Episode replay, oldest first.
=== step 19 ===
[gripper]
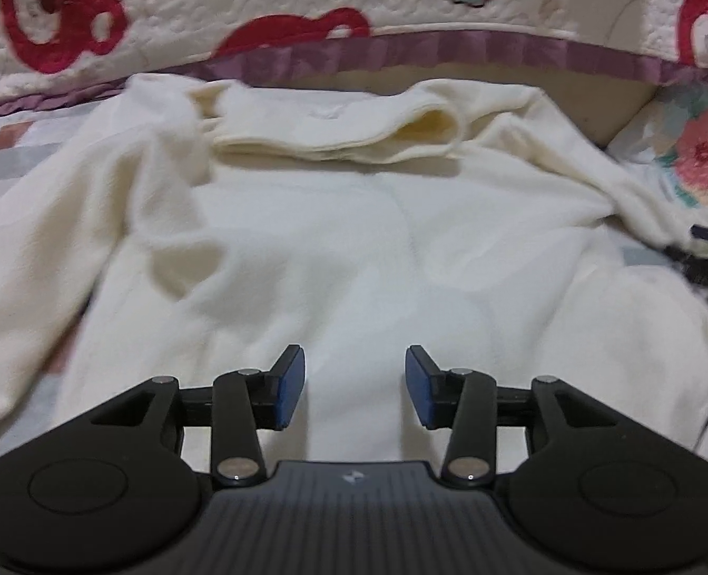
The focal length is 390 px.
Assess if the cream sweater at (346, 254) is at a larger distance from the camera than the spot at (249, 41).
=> no
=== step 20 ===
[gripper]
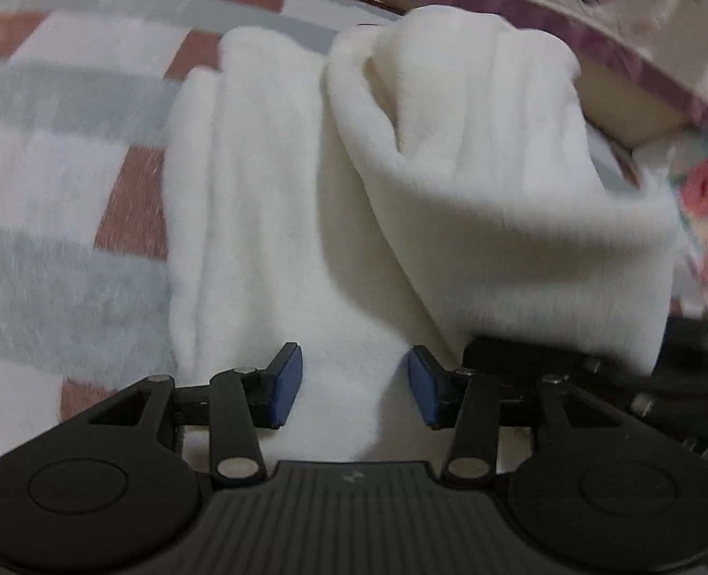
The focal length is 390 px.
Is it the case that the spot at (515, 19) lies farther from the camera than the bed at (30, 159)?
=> yes
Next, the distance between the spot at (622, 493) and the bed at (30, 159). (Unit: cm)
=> 27.6
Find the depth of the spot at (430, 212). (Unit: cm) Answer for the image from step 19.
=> 32.4
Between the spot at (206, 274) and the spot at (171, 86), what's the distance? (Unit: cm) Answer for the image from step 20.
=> 15.5
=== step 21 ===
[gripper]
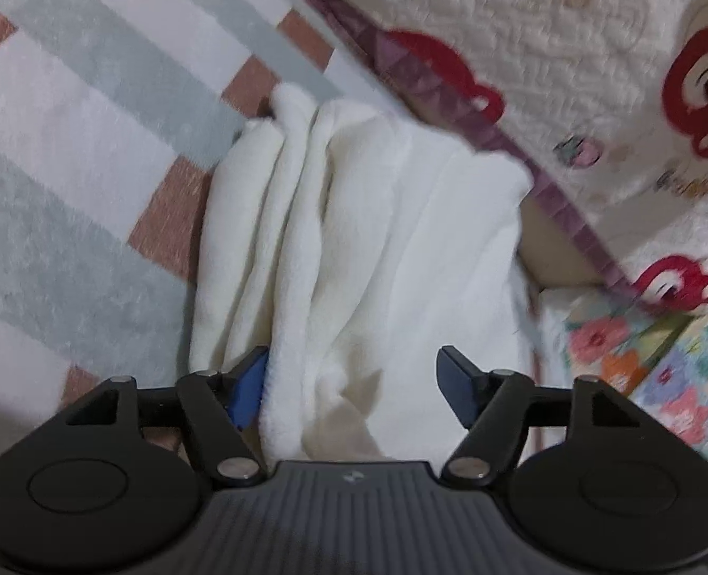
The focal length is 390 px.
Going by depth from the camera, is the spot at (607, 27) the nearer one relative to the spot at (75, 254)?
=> no
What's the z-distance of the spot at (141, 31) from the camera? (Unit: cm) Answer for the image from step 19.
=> 35.1
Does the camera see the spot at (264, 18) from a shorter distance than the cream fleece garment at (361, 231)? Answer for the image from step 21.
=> no
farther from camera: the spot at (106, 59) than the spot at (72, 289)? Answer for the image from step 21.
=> yes
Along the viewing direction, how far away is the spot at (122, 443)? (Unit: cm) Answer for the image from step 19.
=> 6.3
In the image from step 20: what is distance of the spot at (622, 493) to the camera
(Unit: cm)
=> 4.9
